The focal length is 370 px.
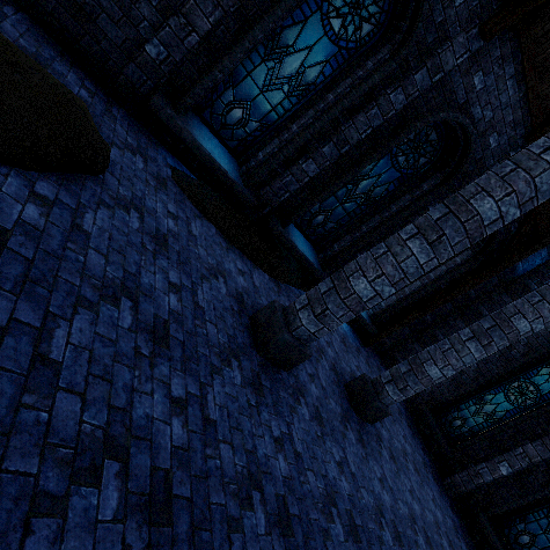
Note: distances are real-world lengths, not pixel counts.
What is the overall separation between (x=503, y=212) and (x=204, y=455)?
408 cm

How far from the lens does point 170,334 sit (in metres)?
3.64

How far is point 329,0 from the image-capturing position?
245 inches

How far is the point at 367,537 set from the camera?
4408mm

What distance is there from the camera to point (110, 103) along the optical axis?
19.3 ft

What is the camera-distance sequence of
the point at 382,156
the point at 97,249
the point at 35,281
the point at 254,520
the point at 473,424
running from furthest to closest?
the point at 473,424 → the point at 382,156 → the point at 97,249 → the point at 254,520 → the point at 35,281

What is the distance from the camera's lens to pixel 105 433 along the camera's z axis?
7.86 ft

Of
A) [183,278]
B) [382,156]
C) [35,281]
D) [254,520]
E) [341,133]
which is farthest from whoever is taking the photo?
[382,156]

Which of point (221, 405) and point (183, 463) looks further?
point (221, 405)

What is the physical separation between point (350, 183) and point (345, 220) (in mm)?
967

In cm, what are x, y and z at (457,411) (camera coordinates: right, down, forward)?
(545, 410, 1060)

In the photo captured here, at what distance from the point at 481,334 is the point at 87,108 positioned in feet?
22.3

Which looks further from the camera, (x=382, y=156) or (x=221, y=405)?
(x=382, y=156)

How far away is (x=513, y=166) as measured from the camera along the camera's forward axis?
424 cm

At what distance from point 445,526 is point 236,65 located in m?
9.71

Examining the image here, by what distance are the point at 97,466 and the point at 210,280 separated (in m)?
3.07

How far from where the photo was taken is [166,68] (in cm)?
596

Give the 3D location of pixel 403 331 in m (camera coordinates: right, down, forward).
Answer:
(4.25, 1.92, 12.03)

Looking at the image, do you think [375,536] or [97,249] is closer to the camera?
[97,249]

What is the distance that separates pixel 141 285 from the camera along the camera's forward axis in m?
3.73

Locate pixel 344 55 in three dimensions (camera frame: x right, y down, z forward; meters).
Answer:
(1.21, -3.77, 6.77)

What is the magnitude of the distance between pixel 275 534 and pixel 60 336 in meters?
2.45

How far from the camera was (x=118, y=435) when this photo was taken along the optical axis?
8.08ft
